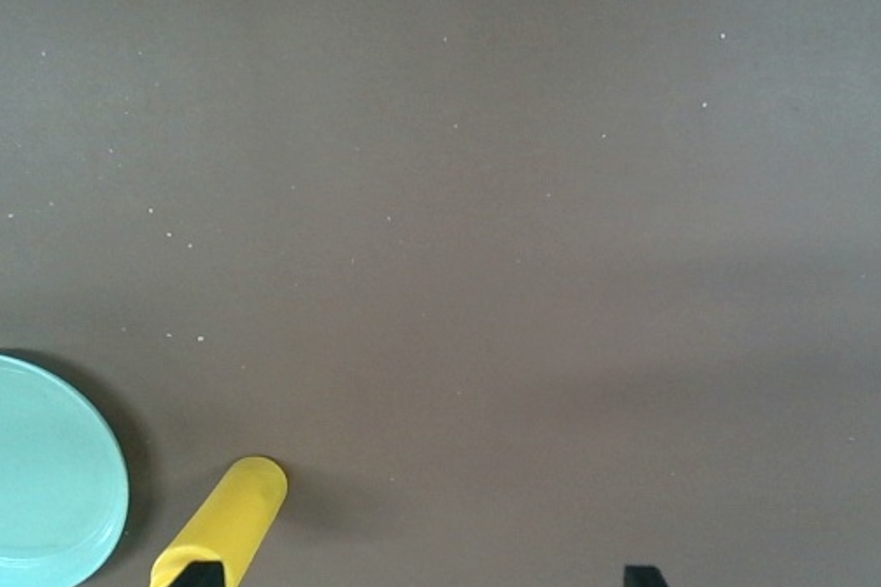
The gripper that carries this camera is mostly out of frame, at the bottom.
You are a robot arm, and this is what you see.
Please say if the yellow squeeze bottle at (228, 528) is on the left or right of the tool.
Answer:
left
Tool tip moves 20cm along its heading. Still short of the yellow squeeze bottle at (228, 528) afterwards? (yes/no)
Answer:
yes
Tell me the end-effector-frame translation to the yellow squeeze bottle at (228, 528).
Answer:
left: 14.0cm; down: 9.0cm; forward: 24.7cm
